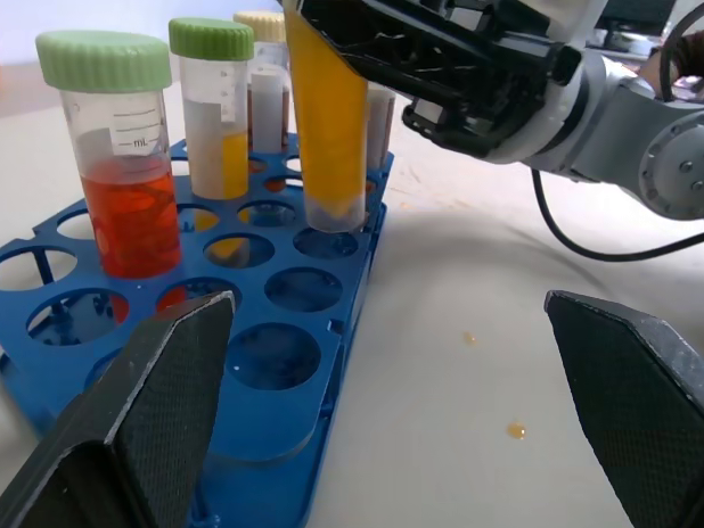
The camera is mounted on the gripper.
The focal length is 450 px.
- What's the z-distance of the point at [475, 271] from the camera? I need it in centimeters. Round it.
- 27 centimeters
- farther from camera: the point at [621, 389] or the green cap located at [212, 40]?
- The green cap located at [212, 40]
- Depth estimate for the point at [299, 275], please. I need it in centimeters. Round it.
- 18 centimeters
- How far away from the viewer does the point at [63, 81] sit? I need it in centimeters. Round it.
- 12 centimeters
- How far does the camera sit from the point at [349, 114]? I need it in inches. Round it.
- 7 inches
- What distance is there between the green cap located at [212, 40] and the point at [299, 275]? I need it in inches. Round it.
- 4 inches
